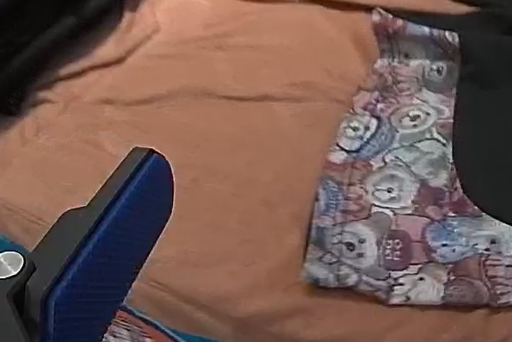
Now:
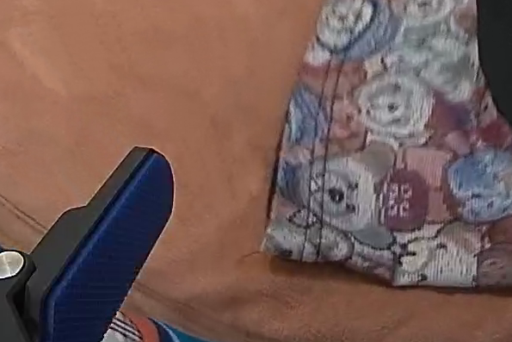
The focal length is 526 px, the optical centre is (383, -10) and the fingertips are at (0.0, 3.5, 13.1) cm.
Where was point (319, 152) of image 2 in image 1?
[339, 219]
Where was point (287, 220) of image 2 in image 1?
[317, 260]
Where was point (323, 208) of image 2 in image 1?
[341, 253]
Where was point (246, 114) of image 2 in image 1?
[287, 194]
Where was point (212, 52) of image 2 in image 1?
[262, 153]
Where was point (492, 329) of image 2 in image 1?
[454, 334]
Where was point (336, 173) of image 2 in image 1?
[351, 232]
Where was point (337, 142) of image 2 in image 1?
[351, 213]
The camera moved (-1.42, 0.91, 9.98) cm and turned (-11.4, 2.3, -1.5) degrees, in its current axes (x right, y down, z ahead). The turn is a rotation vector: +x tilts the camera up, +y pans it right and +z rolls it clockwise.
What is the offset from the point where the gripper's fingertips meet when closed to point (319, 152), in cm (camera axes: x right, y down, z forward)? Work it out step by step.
In image 1: (339, 219)
Lens distortion: too large to triangulate
Depth by eye ≈ 19.0 cm
Right of the camera ≈ -2.4 cm
Down from the camera ≈ 6.1 cm
From the fingertips = (right, down, depth) - fingertips = (-2.4, 6.1, 19.0) - (0.0, 3.5, 13.1) = (-2.4, 2.6, 5.9) cm
Between the fingers? no
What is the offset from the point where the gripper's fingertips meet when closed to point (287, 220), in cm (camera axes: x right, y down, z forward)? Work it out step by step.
In image 1: (317, 260)
Lens distortion: too large to triangulate
Depth by eye ≈ 16.5 cm
Right of the camera ≈ -3.2 cm
Down from the camera ≈ 7.8 cm
From the fingertips = (right, down, depth) - fingertips = (-3.2, 7.8, 16.5) - (0.0, 3.5, 13.1) = (-3.2, 4.3, 3.4) cm
Between the fingers? no
